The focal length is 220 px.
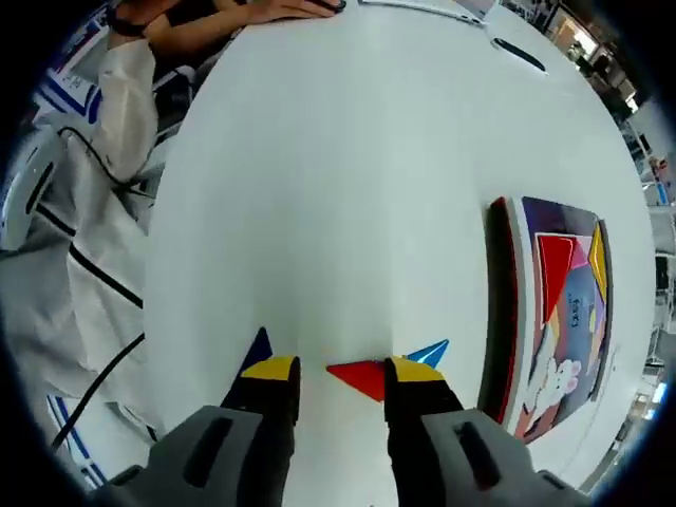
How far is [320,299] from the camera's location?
0.424 feet

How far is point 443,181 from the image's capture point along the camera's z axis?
0.14m

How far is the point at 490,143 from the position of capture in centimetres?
14.0

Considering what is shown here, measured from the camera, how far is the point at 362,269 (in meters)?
0.13

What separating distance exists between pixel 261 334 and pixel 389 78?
0.23m

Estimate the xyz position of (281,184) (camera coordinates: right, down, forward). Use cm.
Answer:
(-4.0, -4.7, 14.1)

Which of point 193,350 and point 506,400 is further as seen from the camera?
point 193,350

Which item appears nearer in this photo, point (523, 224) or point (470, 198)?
point (523, 224)

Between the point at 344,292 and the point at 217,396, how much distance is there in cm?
12.5

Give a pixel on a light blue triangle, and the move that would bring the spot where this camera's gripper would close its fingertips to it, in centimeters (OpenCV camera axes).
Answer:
[429,352], offset (4.3, 0.5, -0.7)

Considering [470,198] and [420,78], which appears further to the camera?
[420,78]

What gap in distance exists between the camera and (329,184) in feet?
0.46

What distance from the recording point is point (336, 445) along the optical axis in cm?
11.3

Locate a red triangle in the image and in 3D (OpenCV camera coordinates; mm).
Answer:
(360, 377), at (11, 74, 120)

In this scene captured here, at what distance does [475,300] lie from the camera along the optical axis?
0.407 ft

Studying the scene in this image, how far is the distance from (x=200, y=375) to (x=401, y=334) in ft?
0.48

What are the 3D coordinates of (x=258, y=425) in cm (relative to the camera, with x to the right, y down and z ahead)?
(-2.5, 5.1, 4.9)

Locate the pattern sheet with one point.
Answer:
(560, 306)

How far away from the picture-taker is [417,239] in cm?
13.2

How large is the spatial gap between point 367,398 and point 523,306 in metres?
0.11

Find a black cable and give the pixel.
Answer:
(107, 373)
